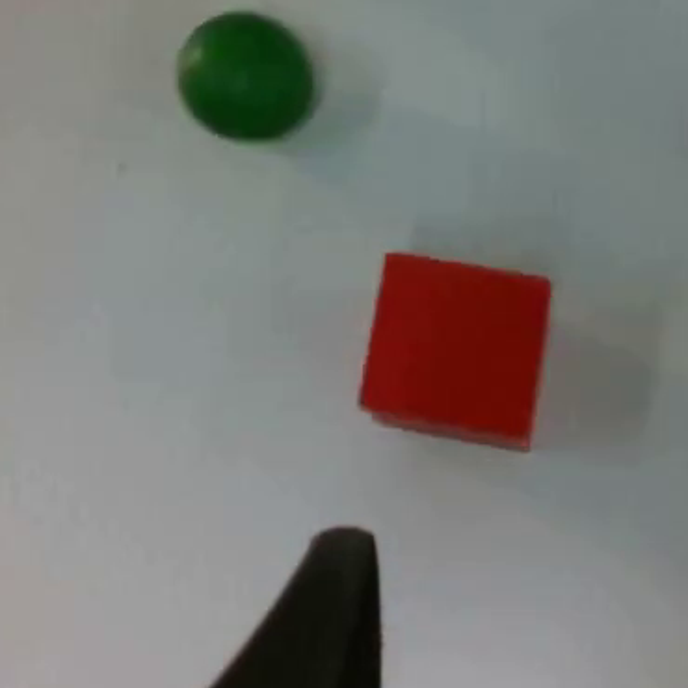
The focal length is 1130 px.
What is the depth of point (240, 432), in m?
0.372
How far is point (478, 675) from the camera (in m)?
0.348
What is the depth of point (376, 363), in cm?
32.2
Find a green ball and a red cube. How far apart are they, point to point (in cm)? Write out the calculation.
Green ball: at (248, 80), depth: about 36.3 cm
Red cube: at (454, 361), depth: about 32.0 cm
Difference across the image: about 10.9 cm
Depth difference = 36.3 - 32.0 = 4.3 cm
Straight-line distance = sqrt(difference across the image^2 + depth difference^2) = sqrt(10.9^2 + 4.3^2) = 11.7 cm
